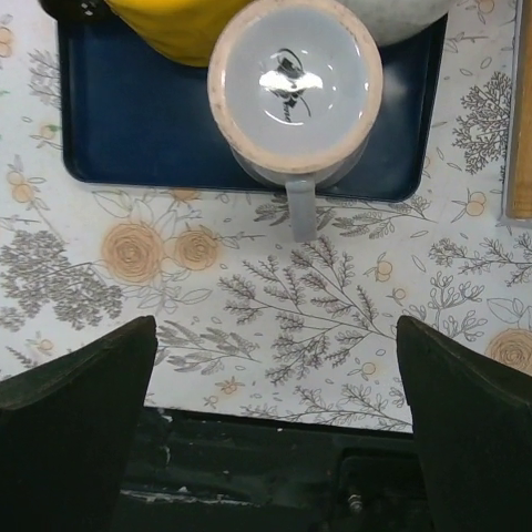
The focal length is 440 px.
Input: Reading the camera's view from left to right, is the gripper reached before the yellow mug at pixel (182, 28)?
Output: no
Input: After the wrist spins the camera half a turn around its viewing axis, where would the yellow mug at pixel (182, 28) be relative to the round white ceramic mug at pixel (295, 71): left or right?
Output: right
